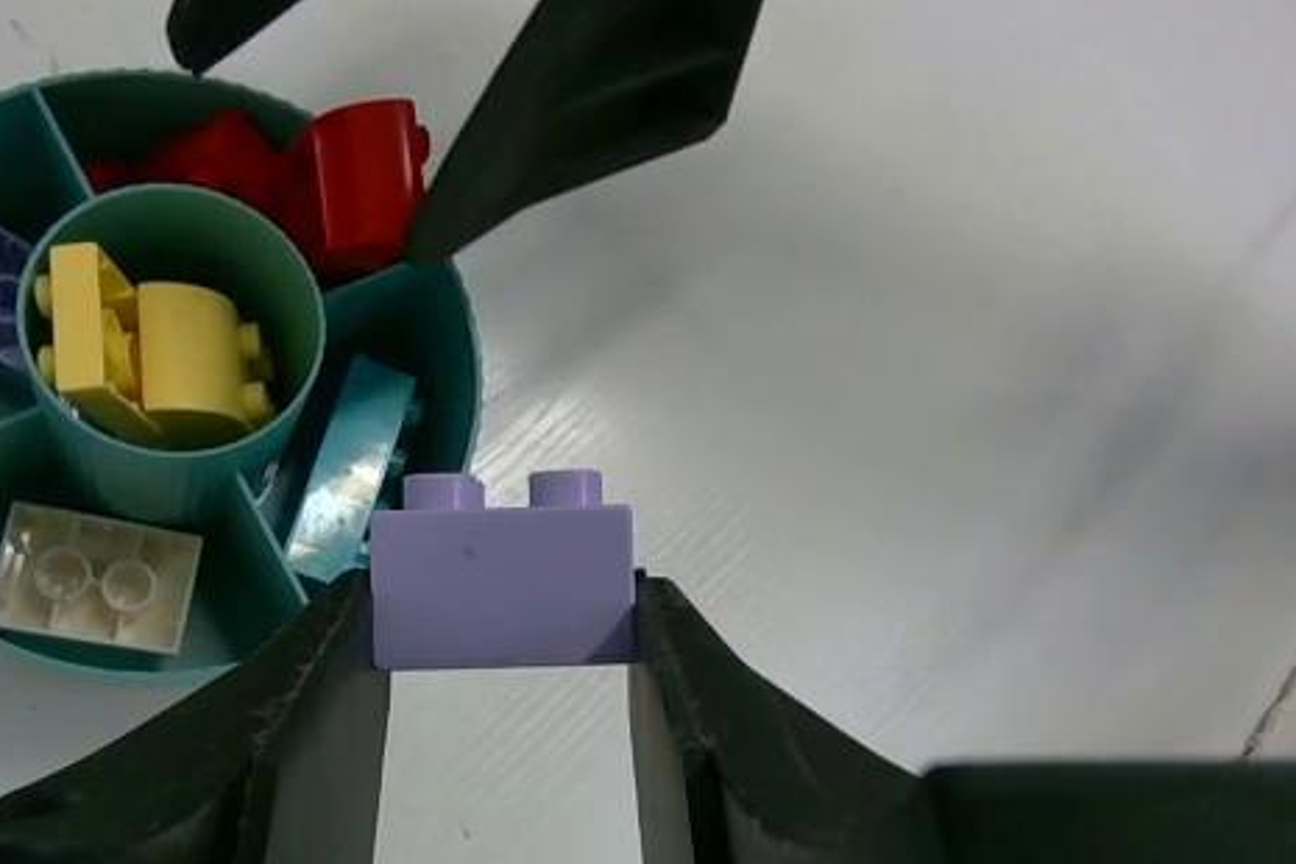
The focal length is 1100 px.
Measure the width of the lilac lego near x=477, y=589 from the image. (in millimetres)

19 millimetres

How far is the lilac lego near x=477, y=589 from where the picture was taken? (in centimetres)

13.1 centimetres

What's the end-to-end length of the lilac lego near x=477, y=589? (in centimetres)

3.1 centimetres

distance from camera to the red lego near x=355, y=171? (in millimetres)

252 millimetres

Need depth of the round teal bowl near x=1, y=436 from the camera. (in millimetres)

240 millimetres

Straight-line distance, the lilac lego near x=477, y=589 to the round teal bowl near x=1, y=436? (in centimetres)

15.9 centimetres

